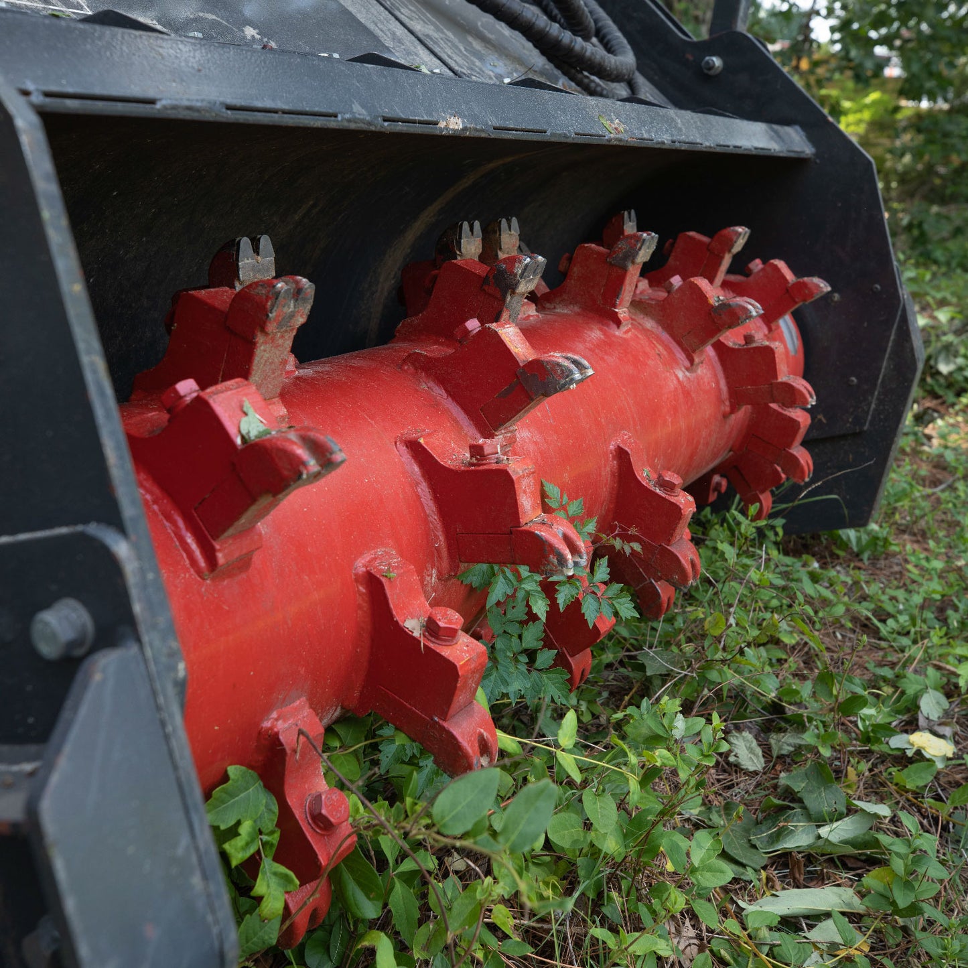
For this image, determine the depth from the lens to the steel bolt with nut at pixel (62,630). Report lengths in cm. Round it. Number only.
76
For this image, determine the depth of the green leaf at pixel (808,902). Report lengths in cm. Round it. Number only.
117
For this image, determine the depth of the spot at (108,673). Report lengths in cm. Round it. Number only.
75
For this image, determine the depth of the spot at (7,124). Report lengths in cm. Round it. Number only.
73
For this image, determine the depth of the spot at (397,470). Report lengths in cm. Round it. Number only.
103
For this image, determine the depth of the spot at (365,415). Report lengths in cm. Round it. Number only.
104
